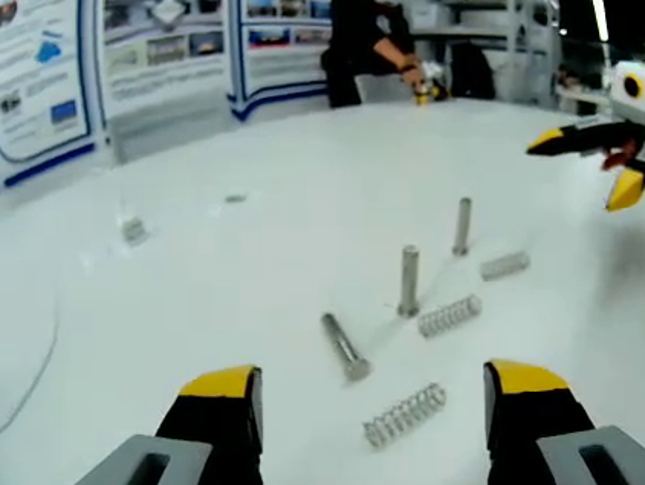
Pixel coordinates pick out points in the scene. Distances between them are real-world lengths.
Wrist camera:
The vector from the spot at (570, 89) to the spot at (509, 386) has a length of 237.6 inches.
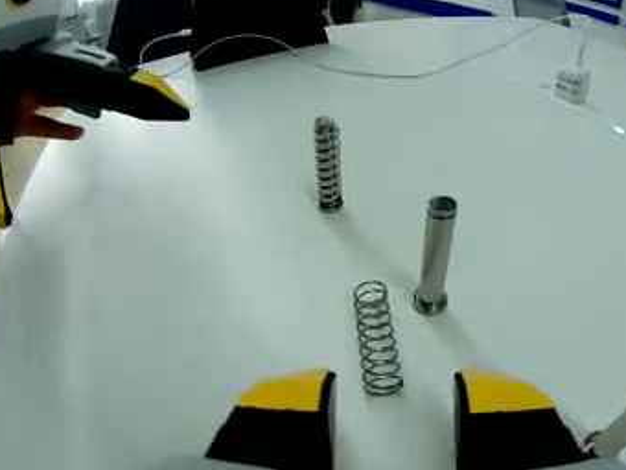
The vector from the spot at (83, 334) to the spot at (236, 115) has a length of 10.4 inches.
